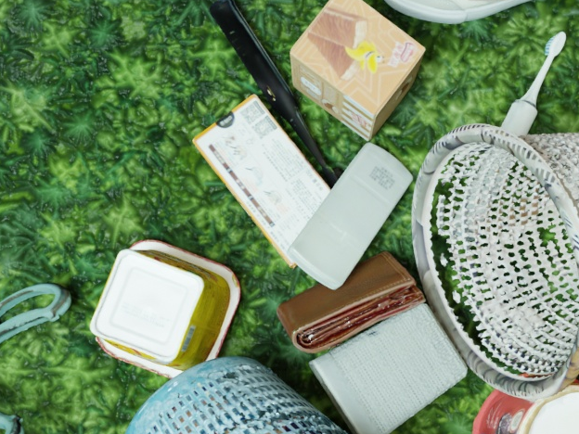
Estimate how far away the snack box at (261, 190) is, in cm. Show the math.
Edges: (194, 137), (295, 265)
Real size ≈ 15.5 cm
Size in pixels = √((295 - 194)² + (265 - 137)²) = 163 px
Focal length ≈ 850 px
Distance = focal length × real size / size in pixels = 850 × 15.5 / 163 = 80.8 cm
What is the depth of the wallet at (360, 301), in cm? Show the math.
Edges: (286, 333), (408, 271)
Real size ≈ 12.3 cm
Size in pixels = √((408 - 286)² + (333 - 271)²) = 137 px
Distance = focal length × real size / size in pixels = 850 × 12.3 / 137 = 76.3 cm
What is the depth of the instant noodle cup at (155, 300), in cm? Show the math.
Edges: (104, 285), (227, 332)
Real size ≈ 11.5 cm
Size in pixels = √((227 - 104)² + (332 - 285)²) = 132 px
Distance = focal length × real size / size in pixels = 850 × 11.5 / 132 = 74.1 cm
